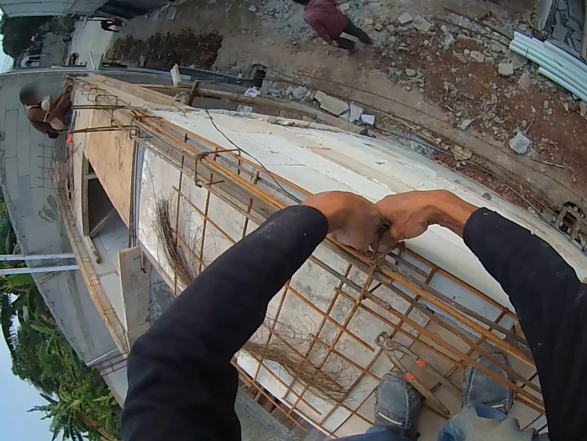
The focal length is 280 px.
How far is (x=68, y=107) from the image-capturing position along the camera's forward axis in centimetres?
245.3

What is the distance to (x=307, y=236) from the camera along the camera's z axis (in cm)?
26.9

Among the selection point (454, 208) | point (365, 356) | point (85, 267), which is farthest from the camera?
point (85, 267)

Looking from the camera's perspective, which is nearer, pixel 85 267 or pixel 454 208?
pixel 454 208

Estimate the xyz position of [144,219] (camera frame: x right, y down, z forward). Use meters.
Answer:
(-0.617, -0.006, 1.046)

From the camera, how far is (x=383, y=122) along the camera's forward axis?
4.001m

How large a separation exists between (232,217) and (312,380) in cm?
44.7

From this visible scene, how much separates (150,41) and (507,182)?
11040 mm

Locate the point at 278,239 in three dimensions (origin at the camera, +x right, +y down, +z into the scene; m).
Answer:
(-0.014, 0.018, 0.255)

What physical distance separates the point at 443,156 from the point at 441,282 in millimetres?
3842

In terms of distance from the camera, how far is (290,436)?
250.4cm

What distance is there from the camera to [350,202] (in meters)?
0.299

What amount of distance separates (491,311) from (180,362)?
0.445m

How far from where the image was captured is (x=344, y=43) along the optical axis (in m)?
3.967

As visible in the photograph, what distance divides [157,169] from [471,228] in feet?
3.150

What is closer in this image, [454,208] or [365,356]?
[454,208]

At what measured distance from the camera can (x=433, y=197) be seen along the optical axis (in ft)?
1.039

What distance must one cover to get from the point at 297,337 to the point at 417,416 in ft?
1.069

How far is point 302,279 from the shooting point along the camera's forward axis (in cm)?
59.0

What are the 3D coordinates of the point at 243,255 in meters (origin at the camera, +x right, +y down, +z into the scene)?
(-0.045, 0.031, 0.250)

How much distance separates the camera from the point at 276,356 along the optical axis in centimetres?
63.9

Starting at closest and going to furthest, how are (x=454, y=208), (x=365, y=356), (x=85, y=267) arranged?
(x=454, y=208), (x=365, y=356), (x=85, y=267)
